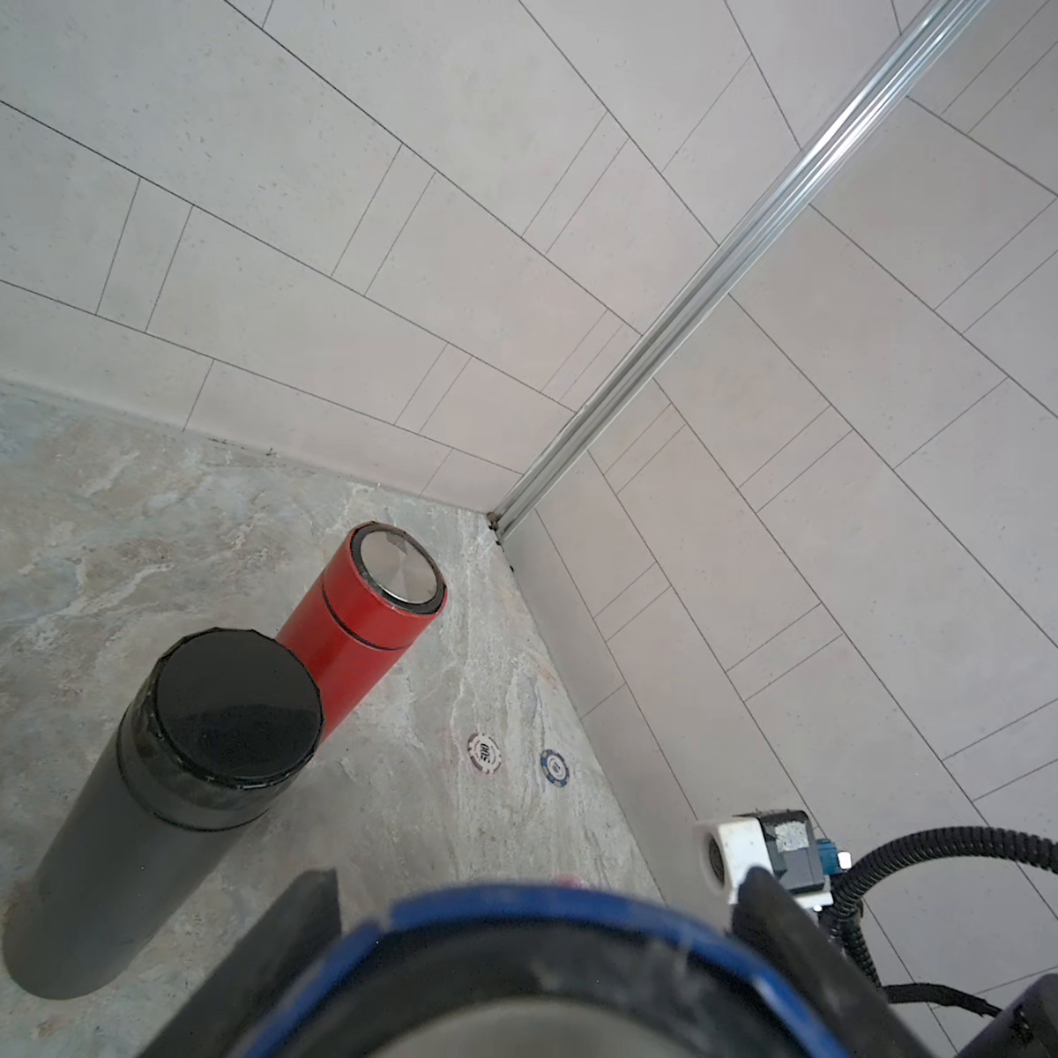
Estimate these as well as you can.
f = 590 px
For this image, determine the depth of the lid near (237, 703).
A) 8.4 inches B) 20.2 inches C) 13.1 inches D) 5.5 inches
A
Before I do anything, I need to know how wide the lid near (237, 703) is.
A) 4.3 inches B) 2.1 inches C) 18.8 inches D) 9.0 inches
B
